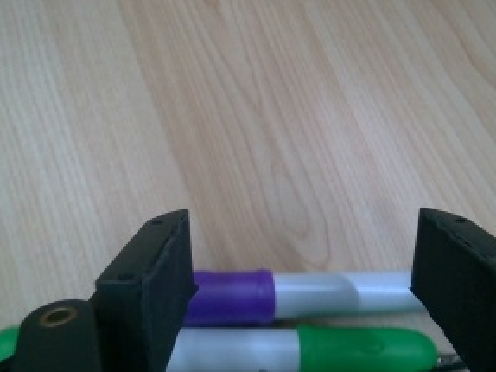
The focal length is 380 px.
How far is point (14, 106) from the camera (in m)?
0.136
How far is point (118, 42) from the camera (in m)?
0.149
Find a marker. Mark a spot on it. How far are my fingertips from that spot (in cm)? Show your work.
Where the fingertips would meet: pixel (300, 229), depth: about 11.2 cm
Marker: pixel (242, 298), depth: about 11.7 cm
Ahead = object depth - fingertip depth = 11.7 - 11.2 = 0.5 cm
Right of the fingertips: about -1.7 cm
Down from the fingertips: about 2.2 cm
Straight-line distance = sqrt(ahead^2 + right^2 + down^2) = sqrt(0.5^2 + (-1.7)^2 + 2.2^2) = 2.8 cm
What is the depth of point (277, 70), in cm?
15.8
